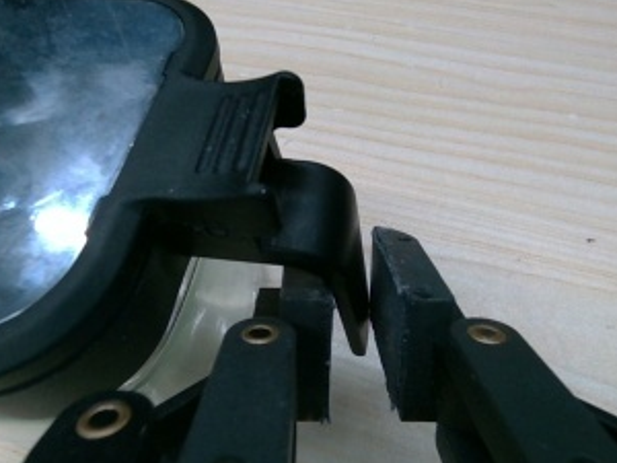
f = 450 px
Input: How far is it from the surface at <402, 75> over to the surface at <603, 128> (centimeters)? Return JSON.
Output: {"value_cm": 8.5}
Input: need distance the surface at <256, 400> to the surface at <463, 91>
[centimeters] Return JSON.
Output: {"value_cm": 17.7}
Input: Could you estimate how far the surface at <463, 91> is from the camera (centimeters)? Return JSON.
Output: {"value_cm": 19.4}
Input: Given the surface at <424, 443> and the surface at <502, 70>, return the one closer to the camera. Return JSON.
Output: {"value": "surface at <424, 443>"}
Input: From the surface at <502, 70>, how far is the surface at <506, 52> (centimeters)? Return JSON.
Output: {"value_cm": 1.4}
